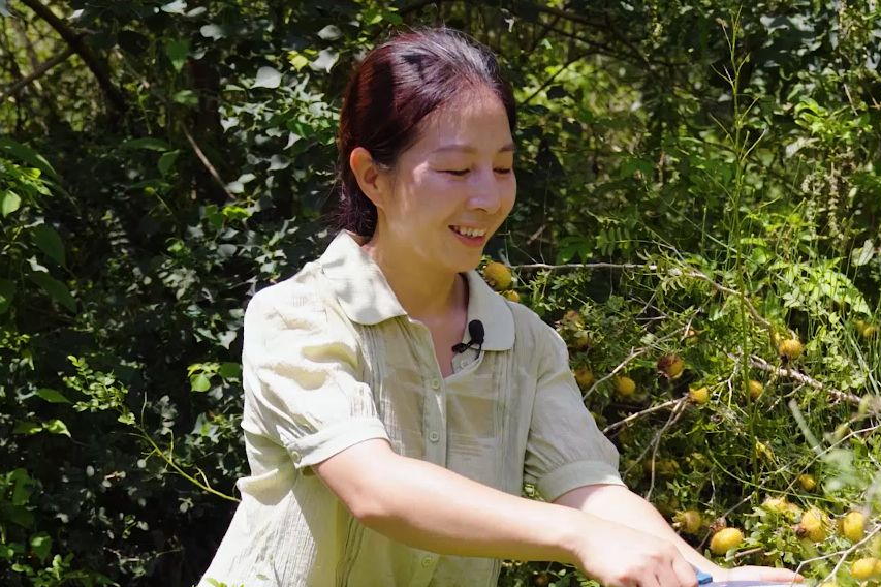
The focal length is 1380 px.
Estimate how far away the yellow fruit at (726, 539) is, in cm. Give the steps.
Edge pixels: (710, 541), (743, 541)
Real size ≈ 5.0 cm
Apparent size = 743 - 710 = 33 px
Depth = focal length · real size / apparent size = 1380 · 5.0 / 33 = 209.1 cm
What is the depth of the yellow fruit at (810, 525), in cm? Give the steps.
Edge pixels: (813, 508), (813, 542)
Real size ≈ 4.8 cm
Apparent size = 542 - 508 = 34 px
Depth = focal length · real size / apparent size = 1380 · 4.8 / 34 = 194.8 cm
